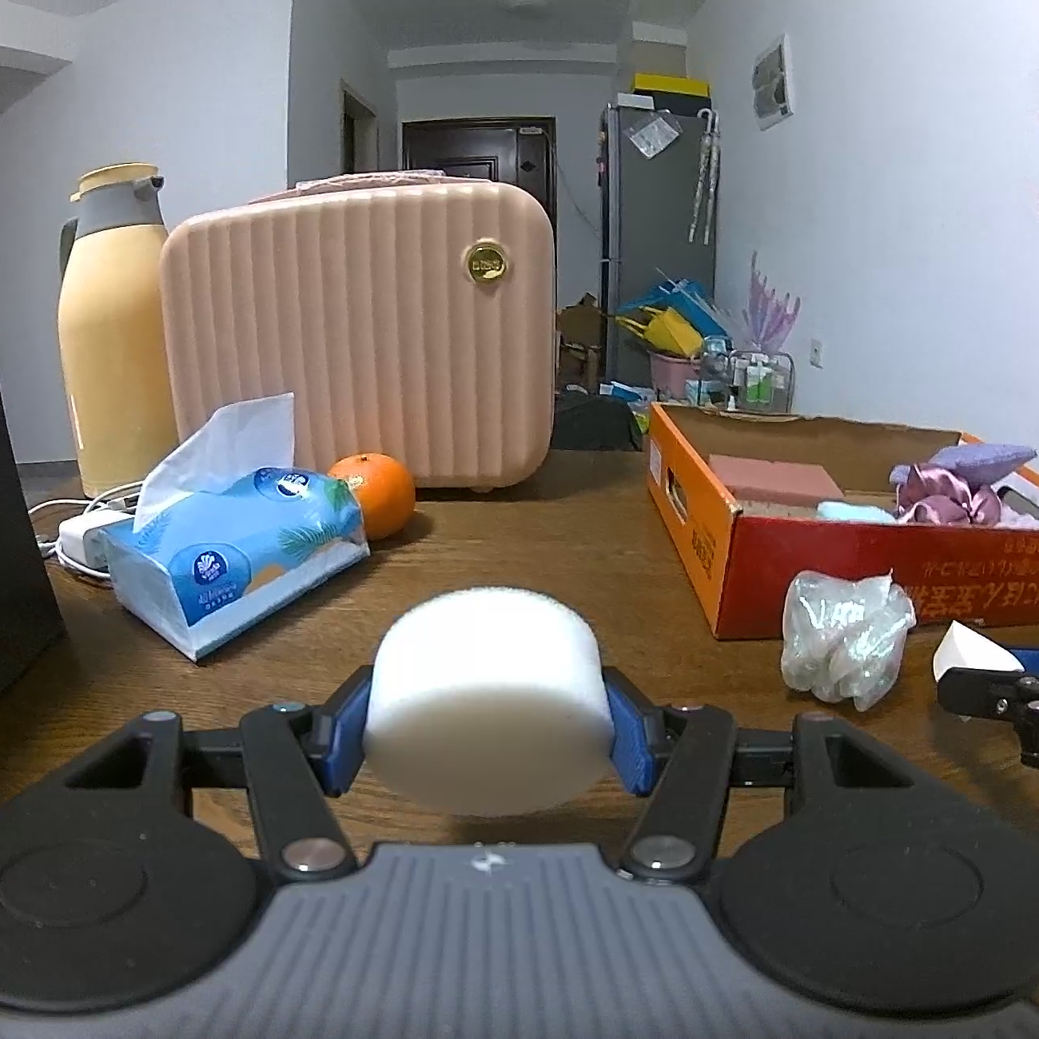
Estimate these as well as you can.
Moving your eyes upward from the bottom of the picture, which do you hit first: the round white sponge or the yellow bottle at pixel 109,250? the round white sponge
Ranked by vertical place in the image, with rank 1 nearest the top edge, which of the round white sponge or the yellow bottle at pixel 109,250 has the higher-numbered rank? the round white sponge
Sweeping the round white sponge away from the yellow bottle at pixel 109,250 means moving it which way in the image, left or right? right
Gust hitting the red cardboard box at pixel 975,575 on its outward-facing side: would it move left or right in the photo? left
